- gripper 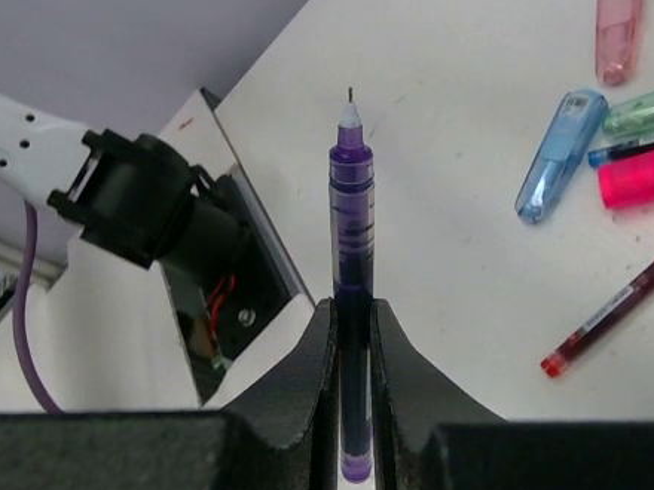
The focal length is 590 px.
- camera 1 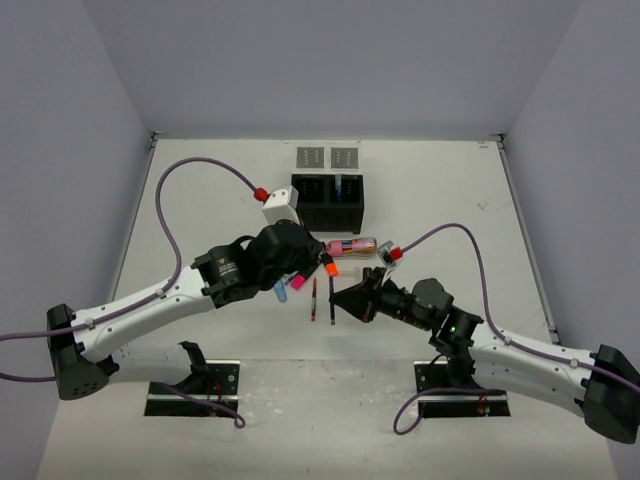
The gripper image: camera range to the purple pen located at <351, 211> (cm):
12.4
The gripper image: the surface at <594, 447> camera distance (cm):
3.2
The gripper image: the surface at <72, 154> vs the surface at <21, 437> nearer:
surface at <21, 437>
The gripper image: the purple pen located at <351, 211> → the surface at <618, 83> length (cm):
28.0
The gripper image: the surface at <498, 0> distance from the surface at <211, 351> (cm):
35.2
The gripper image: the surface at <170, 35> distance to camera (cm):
67.3
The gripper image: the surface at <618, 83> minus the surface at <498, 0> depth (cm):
-10.4
